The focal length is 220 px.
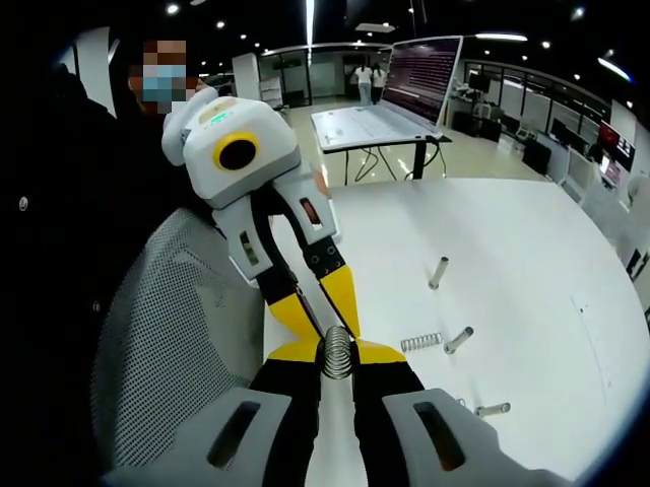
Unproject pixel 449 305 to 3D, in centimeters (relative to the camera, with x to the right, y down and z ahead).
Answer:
(16.7, 8.3, 27.0)

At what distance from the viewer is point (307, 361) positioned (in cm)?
8.3

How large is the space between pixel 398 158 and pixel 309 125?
2384 millimetres

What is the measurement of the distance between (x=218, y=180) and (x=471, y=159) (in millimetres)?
3513

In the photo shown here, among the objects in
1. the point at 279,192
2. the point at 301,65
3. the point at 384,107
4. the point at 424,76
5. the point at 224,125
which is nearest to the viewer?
the point at 224,125

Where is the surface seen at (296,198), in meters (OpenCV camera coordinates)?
(-0.026, -0.035, 0.148)

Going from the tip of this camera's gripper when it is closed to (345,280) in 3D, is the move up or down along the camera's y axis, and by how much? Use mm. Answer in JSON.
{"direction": "up", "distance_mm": 41}

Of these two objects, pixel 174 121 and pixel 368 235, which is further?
pixel 368 235

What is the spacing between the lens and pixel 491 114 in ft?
10.684

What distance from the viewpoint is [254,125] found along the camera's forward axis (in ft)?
0.324

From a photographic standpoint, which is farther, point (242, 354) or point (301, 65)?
point (301, 65)

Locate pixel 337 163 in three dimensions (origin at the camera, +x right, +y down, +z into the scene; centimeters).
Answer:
(5.1, -102.9, 249.1)

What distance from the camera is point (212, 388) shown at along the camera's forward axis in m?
0.179

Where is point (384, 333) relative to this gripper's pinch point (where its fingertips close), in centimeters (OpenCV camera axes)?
(6.1, 4.7, 13.0)

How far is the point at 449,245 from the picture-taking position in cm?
35.3

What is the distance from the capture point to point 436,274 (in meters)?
0.275

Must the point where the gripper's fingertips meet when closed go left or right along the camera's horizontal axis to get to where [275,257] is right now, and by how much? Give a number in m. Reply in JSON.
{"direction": "left", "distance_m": 0.043}

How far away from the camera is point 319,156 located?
269.5cm

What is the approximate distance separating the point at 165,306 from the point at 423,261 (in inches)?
14.41

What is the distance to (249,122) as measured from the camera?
9.6 cm

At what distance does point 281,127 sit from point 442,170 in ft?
8.793

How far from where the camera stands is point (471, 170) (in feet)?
7.466

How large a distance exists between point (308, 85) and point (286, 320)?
633.6cm

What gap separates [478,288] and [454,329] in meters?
0.090

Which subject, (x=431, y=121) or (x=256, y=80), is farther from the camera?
(x=256, y=80)

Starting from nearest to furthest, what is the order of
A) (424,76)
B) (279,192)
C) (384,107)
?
(279,192)
(424,76)
(384,107)

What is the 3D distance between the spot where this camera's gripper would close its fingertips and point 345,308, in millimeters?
25
